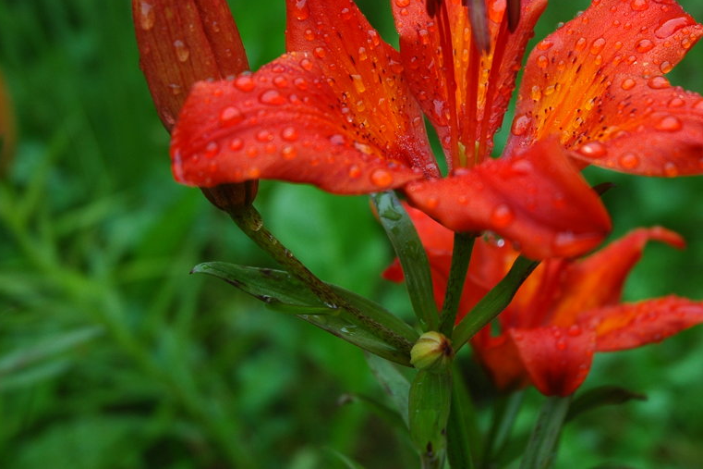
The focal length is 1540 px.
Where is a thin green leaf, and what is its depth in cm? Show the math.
Position in the image: (313, 308)
Endpoints: (200, 264), (408, 348)
Span in the image = sqrt((408 - 200)^2 + (348 - 264)^2) = 224 px
Physical span: about 4.1 cm
Depth = focal length * physical span / span in the image = 1540 * 4.1 / 224 = 28.2 cm
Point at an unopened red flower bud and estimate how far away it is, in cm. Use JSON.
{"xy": [184, 31], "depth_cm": 28.7}
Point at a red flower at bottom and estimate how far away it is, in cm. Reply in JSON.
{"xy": [561, 309], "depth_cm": 33.7}
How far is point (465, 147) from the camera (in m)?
0.323
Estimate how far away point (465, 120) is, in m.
0.322
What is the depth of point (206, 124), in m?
0.268
